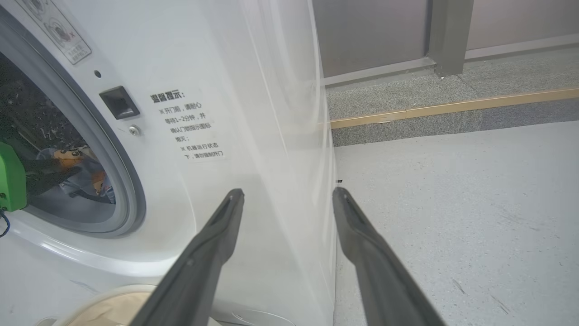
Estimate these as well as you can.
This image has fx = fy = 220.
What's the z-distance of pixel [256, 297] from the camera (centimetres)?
29.5 cm

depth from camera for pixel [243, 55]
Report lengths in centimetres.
13.1 cm

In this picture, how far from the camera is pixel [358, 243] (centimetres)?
7.6 cm

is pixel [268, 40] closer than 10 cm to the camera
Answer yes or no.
No

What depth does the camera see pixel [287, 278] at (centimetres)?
24.5 cm

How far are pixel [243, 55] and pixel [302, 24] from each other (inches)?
9.5 in

